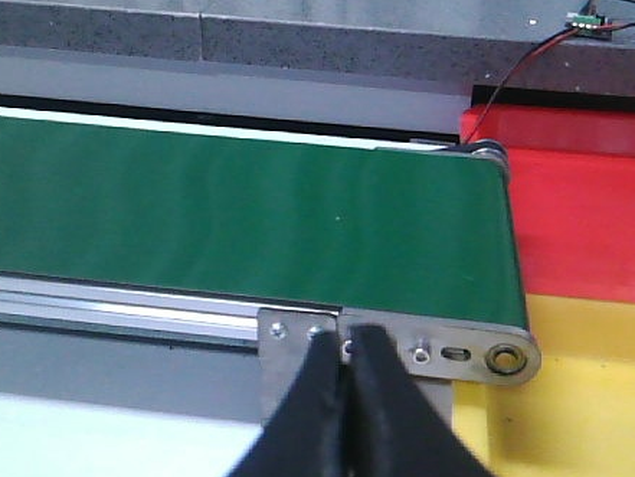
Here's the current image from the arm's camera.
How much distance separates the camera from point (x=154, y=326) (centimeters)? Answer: 30.8 centimeters from the camera.
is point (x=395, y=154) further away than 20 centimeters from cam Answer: yes
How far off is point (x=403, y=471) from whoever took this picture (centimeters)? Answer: Roughly 7.5 centimeters.
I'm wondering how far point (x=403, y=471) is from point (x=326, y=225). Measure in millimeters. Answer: About 271 millimeters apart.
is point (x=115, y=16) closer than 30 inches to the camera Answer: yes
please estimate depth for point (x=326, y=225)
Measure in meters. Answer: It's 0.345 meters away.
